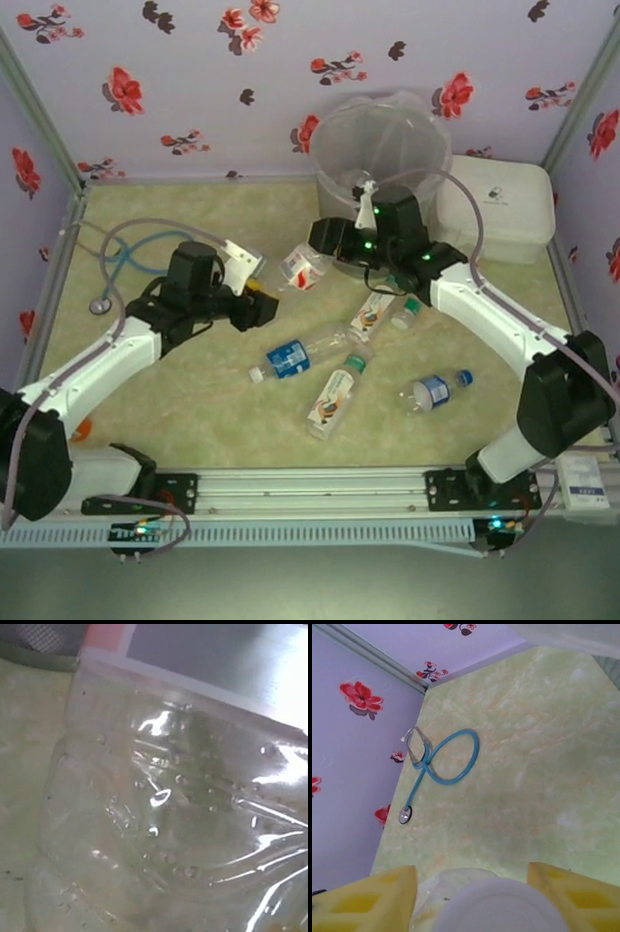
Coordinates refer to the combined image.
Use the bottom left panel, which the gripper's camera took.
### Based on this photo, what's the distance between point column 20, row 638 and point column 1, row 624? (in centimeters) Tell me briefly.
It comes to 1.4 cm.

### Based on this photo, what's the distance between point column 3, row 876 and point column 44, row 730? (in centimeters) Tell me briefly.
It comes to 10.2 cm.

### Based on this photo, what's the distance between point column 26, row 832 and point column 9, row 856? (in centimeters) Tell me briefly.
It comes to 1.7 cm.

